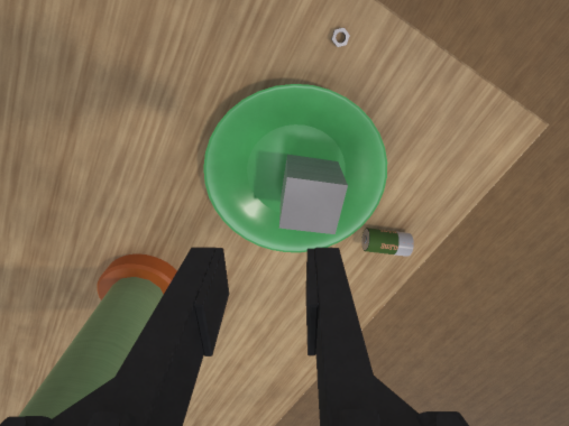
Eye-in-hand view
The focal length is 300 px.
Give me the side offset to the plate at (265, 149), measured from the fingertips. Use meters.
It's 0.021 m to the left.
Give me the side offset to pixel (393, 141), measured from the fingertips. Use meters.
It's 0.104 m to the right.
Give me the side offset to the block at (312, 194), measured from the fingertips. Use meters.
It's 0.022 m to the right.
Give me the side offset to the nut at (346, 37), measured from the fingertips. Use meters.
It's 0.051 m to the right.
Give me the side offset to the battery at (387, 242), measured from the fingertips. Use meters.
It's 0.105 m to the right.
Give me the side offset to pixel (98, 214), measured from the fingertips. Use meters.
It's 0.200 m to the left.
